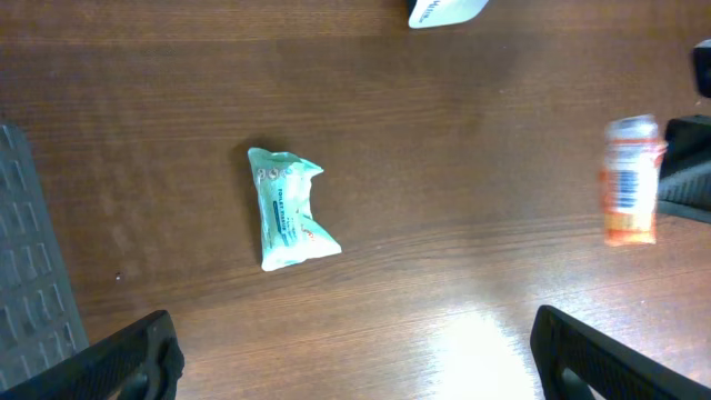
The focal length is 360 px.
The crinkled mint-green plastic packet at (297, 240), relative to the gripper: left side or right side? Answer in a sentence.
=> Relative to my fingers, the crinkled mint-green plastic packet is on my left.
Estimate how far from the lens the crinkled mint-green plastic packet is. In cm, please. Answer in a sentence.
=> Along the camera's viewing axis, the crinkled mint-green plastic packet is 35.5 cm out.
